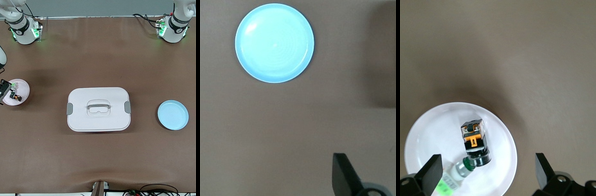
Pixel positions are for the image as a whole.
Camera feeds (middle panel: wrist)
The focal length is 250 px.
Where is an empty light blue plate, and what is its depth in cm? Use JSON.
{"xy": [274, 42], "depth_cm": 59.8}
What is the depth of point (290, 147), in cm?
63.7
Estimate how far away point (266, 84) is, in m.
0.618
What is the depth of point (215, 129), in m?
0.639
